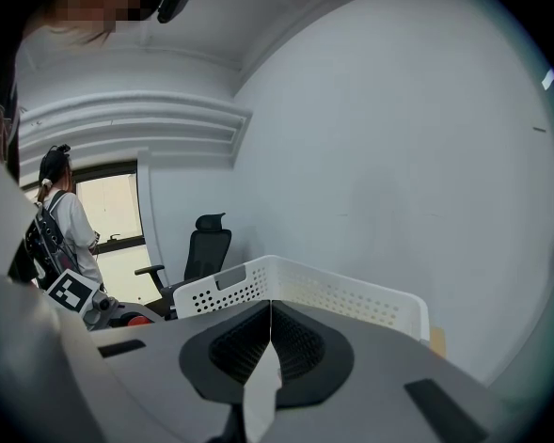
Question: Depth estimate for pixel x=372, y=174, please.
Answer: 0.575 meters.

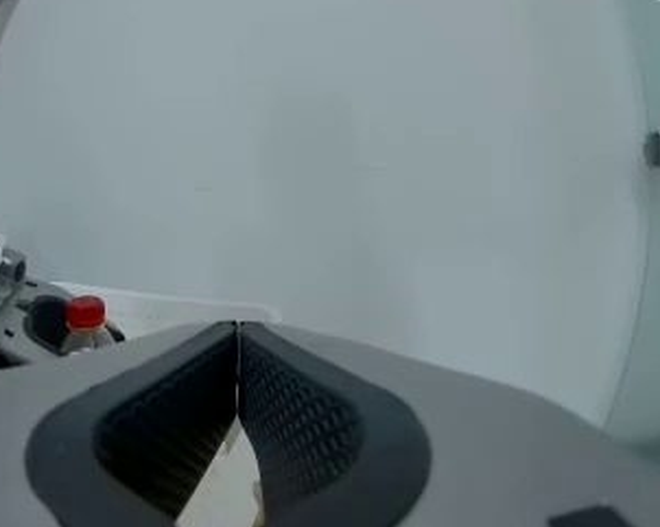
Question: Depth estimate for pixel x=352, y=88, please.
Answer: 0.693 meters.

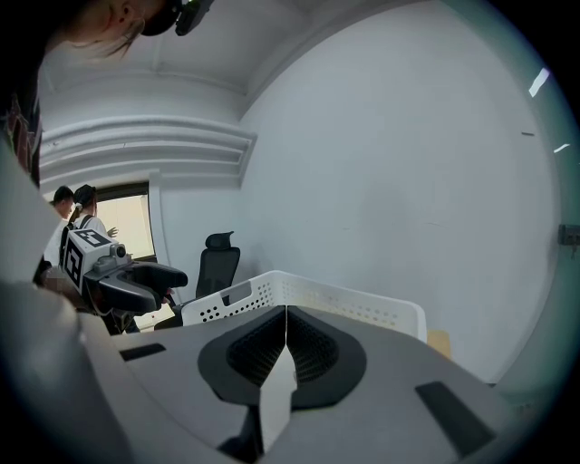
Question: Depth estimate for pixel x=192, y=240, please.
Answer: 1.166 meters.

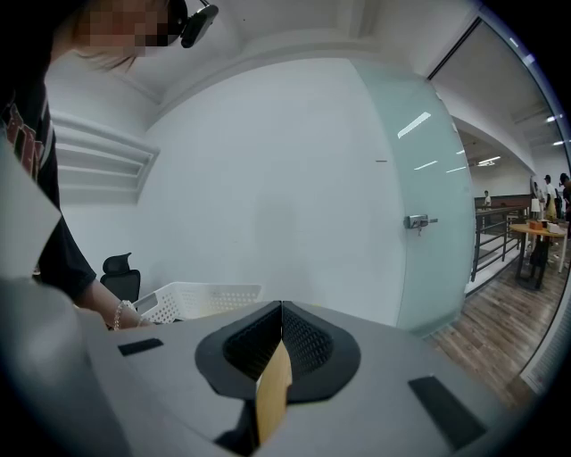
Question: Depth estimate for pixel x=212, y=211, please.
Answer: 0.869 meters.

